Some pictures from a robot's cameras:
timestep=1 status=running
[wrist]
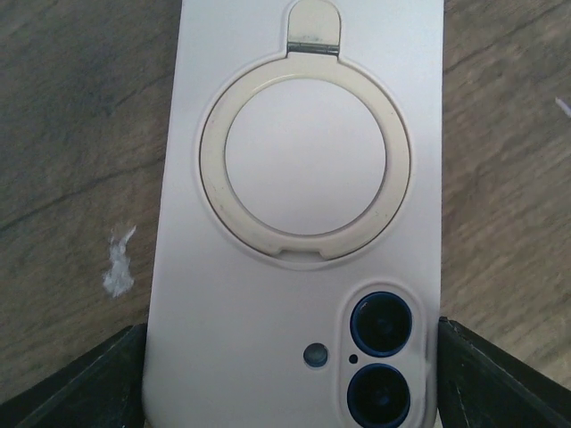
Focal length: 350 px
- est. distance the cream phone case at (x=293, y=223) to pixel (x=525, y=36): 9.9 cm
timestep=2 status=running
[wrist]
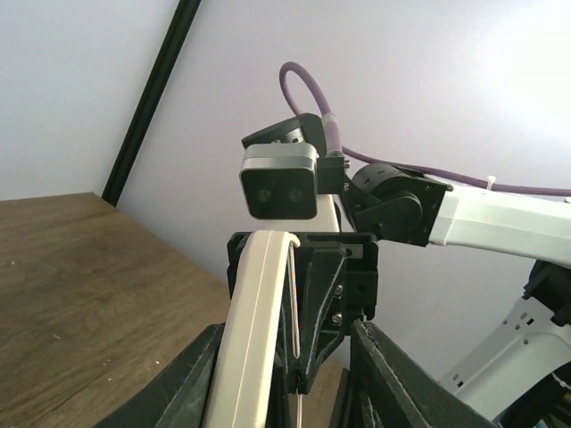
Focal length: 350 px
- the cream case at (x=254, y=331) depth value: 8.3 cm
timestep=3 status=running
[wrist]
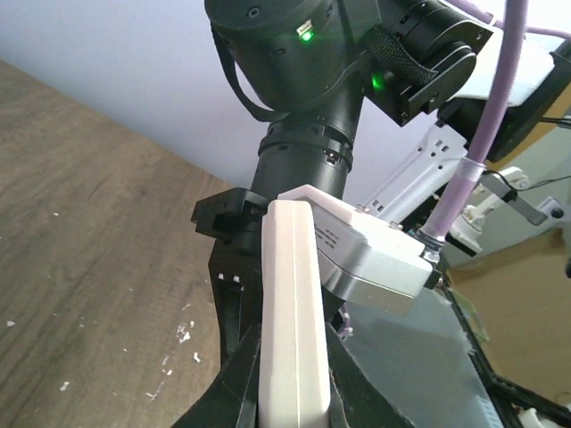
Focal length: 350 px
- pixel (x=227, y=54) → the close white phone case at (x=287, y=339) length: 16.7 cm
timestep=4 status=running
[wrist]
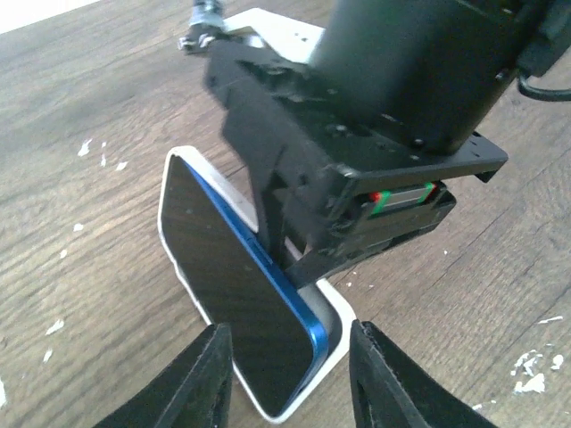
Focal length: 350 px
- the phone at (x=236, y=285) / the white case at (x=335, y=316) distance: 5.4 cm
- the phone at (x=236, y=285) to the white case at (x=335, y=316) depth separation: 2.9 cm
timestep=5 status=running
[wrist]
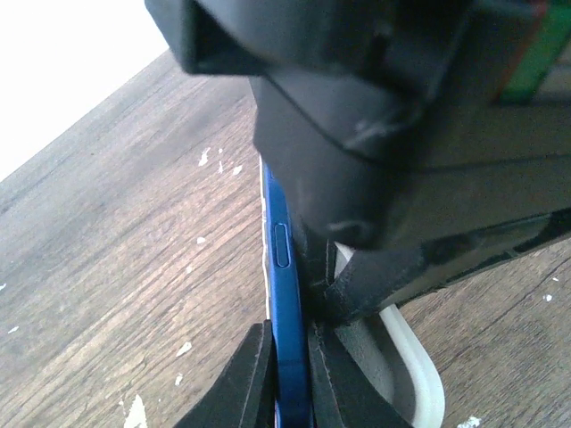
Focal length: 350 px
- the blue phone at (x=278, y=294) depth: 9.0 cm
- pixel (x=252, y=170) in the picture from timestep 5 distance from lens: 26.8 cm
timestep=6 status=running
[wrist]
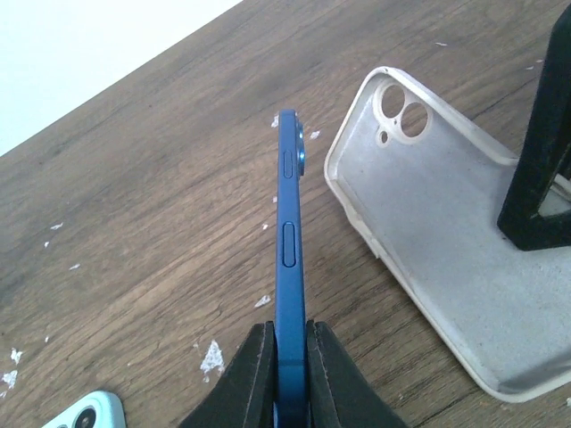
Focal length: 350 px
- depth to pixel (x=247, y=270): 22.3 cm
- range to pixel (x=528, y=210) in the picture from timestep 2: 31.1 cm
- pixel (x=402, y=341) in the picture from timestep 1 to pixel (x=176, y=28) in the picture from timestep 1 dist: 11.3 cm
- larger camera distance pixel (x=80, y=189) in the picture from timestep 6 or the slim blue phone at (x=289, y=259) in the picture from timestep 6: Pixel (x=80, y=189) in the picture from timestep 6
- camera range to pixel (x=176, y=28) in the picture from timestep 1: 10.9 cm
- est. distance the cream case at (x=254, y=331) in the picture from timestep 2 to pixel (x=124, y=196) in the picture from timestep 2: 90.0 cm
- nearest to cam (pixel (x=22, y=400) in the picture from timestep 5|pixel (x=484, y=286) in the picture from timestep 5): Pixel (x=484, y=286) in the picture from timestep 5
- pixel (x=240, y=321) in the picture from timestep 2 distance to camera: 8.5 cm
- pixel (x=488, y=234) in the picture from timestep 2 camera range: 31.3 cm
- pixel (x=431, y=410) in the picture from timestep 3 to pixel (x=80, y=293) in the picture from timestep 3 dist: 54.3 cm
